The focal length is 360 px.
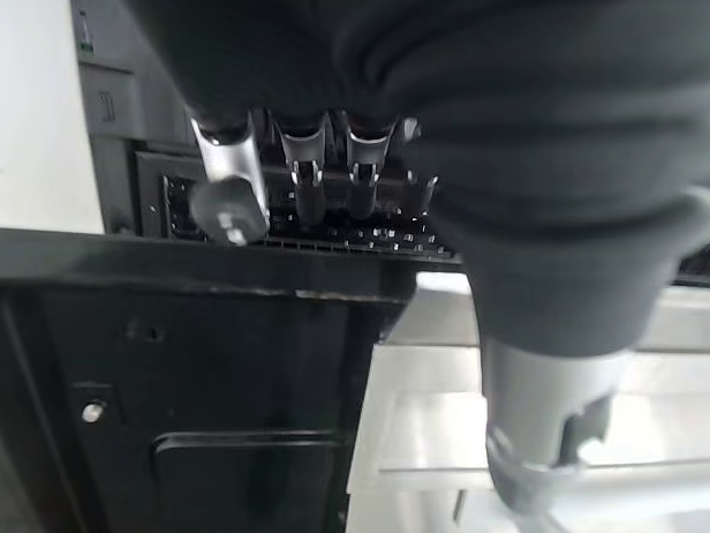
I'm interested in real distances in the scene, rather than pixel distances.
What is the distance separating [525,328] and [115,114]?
10.06 inches

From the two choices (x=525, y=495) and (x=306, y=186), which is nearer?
(x=525, y=495)

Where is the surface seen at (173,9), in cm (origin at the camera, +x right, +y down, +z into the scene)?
(-3.0, -4.3, 6.3)

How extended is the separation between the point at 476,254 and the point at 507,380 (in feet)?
0.097

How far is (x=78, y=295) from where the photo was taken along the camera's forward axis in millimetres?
112

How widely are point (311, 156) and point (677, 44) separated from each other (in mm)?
121

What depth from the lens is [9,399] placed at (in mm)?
120

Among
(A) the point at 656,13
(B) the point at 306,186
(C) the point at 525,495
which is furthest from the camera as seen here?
(B) the point at 306,186

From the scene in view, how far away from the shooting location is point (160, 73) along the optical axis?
21.5cm

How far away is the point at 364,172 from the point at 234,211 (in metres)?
0.062

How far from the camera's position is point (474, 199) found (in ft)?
0.203

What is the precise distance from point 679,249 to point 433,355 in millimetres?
70

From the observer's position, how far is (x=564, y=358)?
6.5 cm

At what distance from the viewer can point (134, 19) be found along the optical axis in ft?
0.225

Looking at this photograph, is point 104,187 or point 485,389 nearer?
point 485,389

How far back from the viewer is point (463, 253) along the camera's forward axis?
2.69 inches

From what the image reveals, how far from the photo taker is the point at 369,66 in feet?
0.200

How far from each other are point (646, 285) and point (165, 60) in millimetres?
97

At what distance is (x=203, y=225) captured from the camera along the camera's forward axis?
115 millimetres

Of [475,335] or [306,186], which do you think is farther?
[306,186]

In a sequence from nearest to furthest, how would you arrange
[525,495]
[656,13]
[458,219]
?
[656,13] → [458,219] → [525,495]

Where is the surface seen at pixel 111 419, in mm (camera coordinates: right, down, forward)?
(-87, 55, 126)

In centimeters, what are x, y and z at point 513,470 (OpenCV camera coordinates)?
(3.9, 5.0, 8.4)
